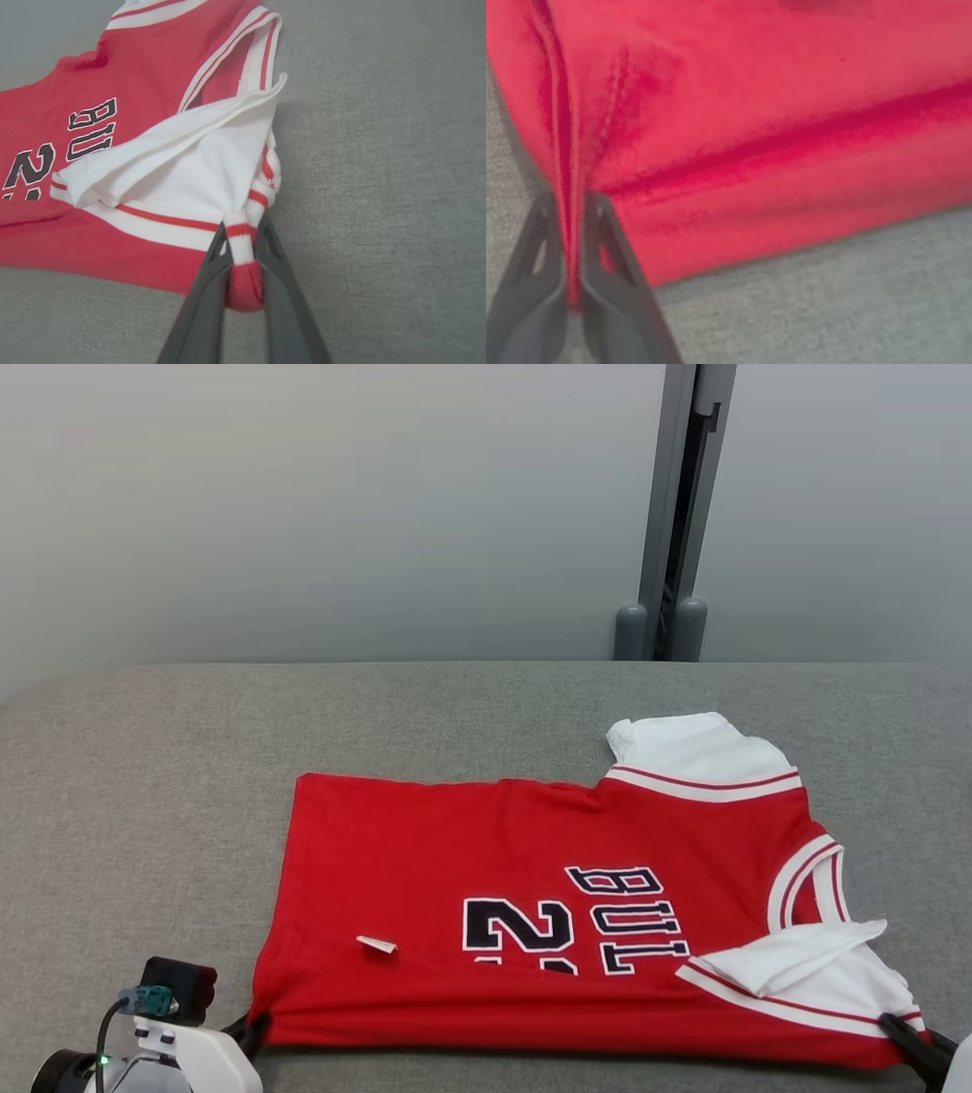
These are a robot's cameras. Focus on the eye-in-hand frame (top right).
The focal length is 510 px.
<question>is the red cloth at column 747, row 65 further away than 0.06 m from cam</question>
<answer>Yep</answer>
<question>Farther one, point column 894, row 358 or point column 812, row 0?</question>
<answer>point column 812, row 0</answer>
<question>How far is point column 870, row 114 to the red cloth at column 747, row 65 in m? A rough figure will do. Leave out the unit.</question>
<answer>0.03</answer>
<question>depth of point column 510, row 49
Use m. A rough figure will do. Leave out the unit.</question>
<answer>0.12</answer>
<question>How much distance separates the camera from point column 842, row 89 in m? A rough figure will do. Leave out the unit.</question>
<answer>0.15</answer>
